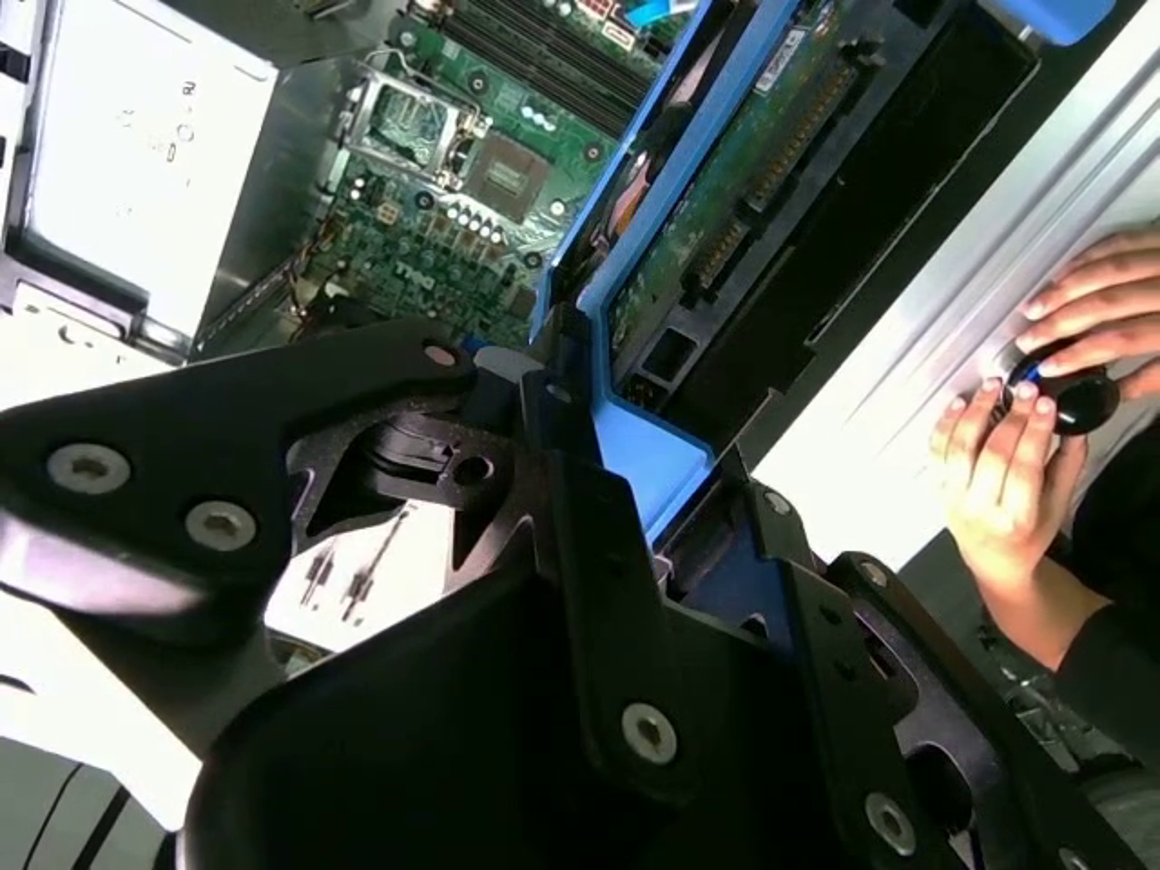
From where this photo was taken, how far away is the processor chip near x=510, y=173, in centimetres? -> 42.4 centimetres
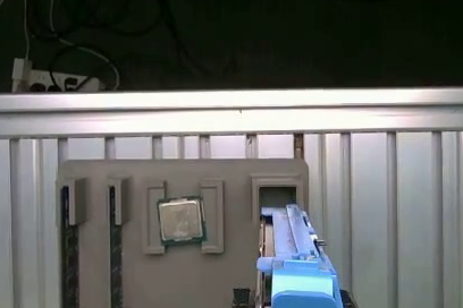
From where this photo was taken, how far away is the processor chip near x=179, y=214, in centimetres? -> 35.9 centimetres
